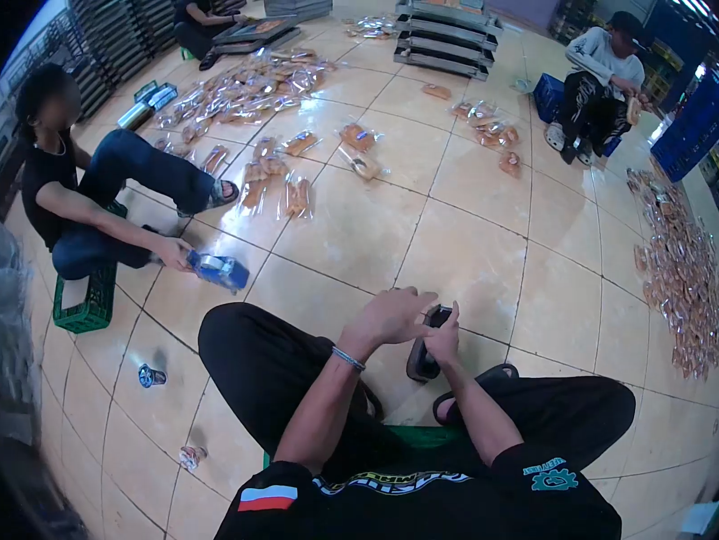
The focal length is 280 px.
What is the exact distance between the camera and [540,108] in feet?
3.849

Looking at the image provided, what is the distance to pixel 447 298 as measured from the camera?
0.792m

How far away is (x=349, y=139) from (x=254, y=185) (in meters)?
0.404

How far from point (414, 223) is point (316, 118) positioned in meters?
0.654

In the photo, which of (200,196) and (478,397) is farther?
(200,196)

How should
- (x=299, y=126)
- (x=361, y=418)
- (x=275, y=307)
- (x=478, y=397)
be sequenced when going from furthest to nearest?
(x=299, y=126), (x=275, y=307), (x=361, y=418), (x=478, y=397)

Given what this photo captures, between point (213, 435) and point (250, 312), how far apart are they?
0.588m

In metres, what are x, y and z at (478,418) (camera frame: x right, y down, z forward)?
(0.201, 0.259, 0.394)

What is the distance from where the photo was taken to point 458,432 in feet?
1.832

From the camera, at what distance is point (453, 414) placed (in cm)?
57.8

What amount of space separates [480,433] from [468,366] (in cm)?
35.1

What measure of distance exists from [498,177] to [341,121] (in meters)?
0.703

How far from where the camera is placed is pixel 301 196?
89.9 centimetres

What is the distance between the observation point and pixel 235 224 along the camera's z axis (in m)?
0.888

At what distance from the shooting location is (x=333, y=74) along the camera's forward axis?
125.7 cm

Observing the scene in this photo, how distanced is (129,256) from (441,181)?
1171 mm

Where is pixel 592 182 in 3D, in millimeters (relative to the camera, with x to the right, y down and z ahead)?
(1213, -458, 1005)

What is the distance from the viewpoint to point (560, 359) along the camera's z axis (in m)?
0.717

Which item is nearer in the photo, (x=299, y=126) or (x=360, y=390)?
(x=360, y=390)

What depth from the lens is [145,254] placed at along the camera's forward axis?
2.440 ft

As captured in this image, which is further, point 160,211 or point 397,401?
point 160,211

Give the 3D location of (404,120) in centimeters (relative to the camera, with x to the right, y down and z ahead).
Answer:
(19.1, -66.5, 108.8)

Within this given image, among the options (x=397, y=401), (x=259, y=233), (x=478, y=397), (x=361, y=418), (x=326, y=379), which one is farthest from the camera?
(x=259, y=233)
